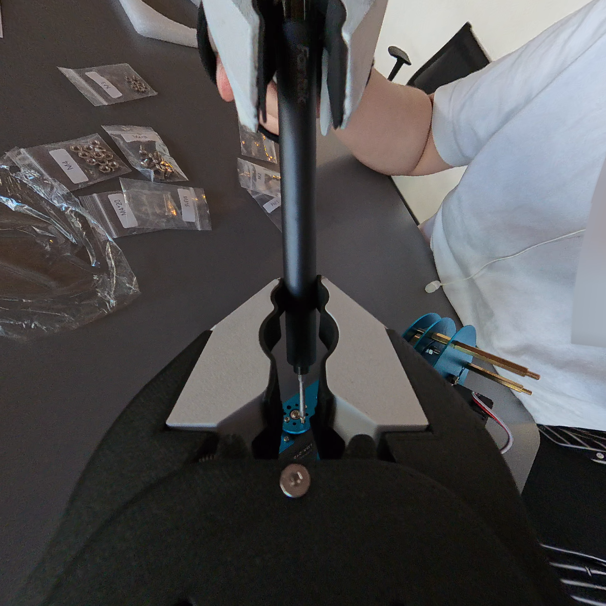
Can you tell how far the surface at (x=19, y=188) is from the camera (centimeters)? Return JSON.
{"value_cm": 17.2}
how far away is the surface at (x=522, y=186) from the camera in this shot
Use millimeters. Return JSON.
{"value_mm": 268}
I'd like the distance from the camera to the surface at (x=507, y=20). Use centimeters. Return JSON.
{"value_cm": 162.7}
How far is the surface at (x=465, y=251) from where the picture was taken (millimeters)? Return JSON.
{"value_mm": 330}
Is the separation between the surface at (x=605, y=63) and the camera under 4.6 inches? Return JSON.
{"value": false}
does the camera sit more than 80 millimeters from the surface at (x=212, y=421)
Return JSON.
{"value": false}
